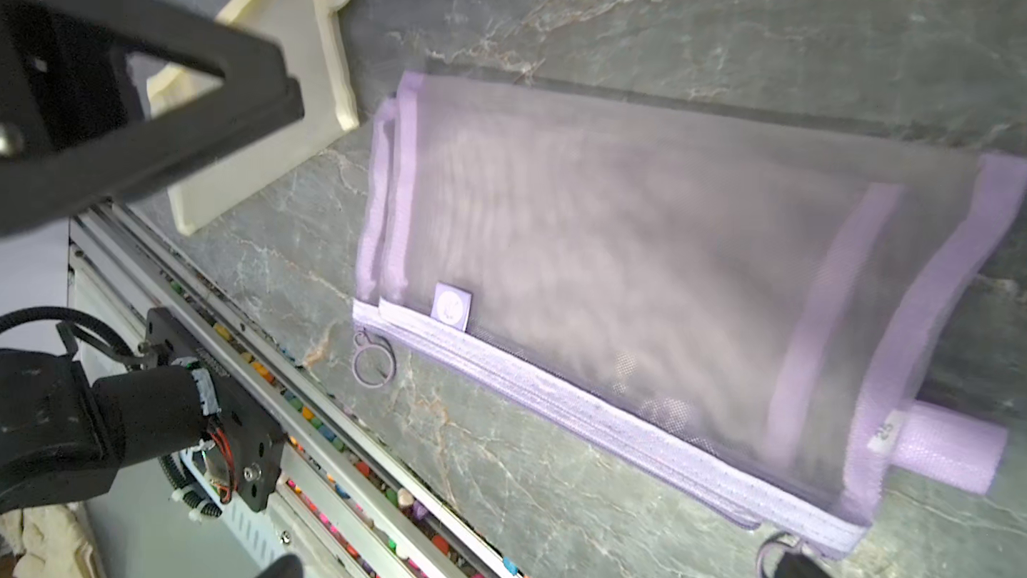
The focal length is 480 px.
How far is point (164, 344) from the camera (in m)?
0.41
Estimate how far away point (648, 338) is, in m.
0.19
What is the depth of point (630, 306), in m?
0.19
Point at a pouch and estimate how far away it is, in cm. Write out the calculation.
Pixel: (628, 282)
Opposite edges: (356, 273), (930, 358)
Apparent span = √((930 - 356)² + (358 - 273)²) = 580 px
True span ≈ 25.5 cm
Distance from the camera = focal length · true span / apparent span = 480 · 25.5 / 580 = 21.1 cm
